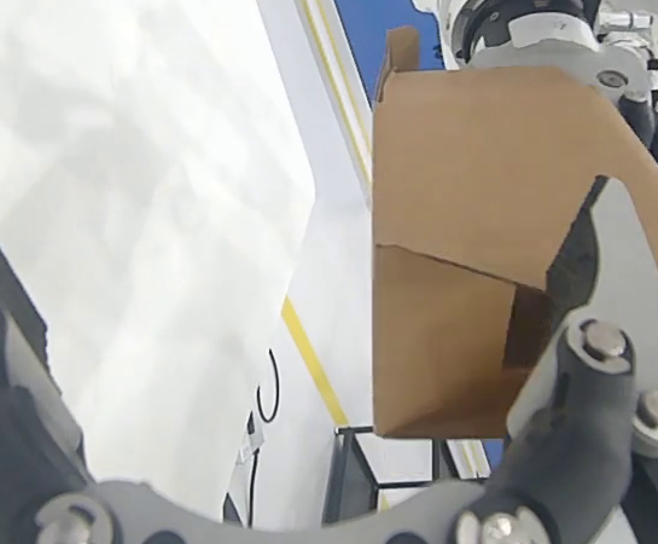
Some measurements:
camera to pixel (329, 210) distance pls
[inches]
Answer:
Roughly 110.6 inches.
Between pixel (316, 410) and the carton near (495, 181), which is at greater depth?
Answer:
Pixel (316, 410).
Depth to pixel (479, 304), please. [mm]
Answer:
Roughly 162 millimeters.
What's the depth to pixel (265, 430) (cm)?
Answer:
Roughly 192.6 centimeters.
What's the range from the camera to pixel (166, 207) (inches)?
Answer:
Roughly 16.7 inches.
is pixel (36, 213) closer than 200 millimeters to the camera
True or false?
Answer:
False.
